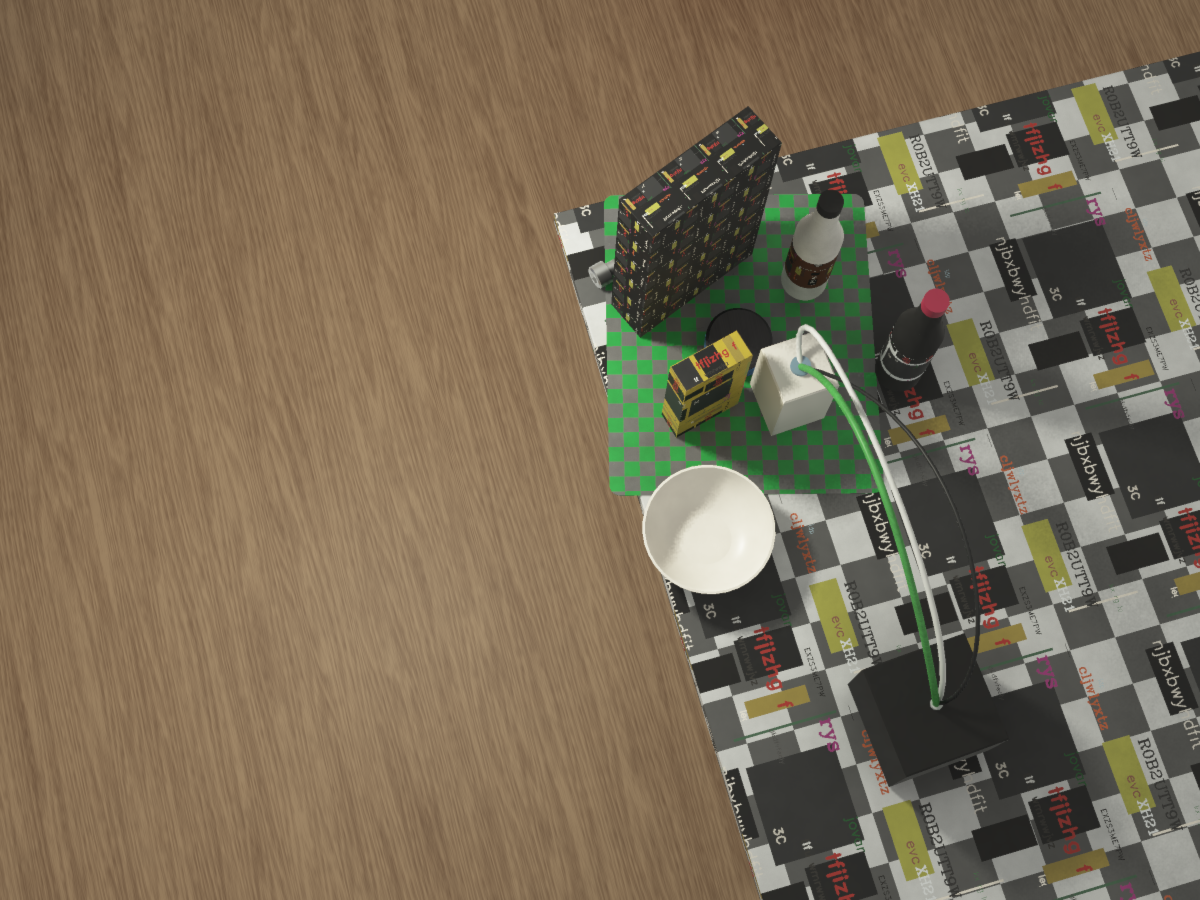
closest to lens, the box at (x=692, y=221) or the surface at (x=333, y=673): the box at (x=692, y=221)
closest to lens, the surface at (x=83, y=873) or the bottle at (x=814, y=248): the bottle at (x=814, y=248)
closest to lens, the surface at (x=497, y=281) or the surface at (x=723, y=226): the surface at (x=723, y=226)
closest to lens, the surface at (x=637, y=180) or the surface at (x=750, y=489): the surface at (x=750, y=489)
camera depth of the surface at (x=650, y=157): 11 feet
